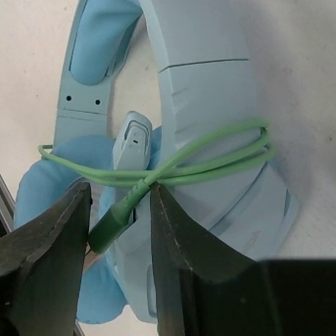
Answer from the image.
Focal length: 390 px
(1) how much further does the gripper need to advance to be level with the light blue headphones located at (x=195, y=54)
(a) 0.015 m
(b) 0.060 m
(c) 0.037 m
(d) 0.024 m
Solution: c
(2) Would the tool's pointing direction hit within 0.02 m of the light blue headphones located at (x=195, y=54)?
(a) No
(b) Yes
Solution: a
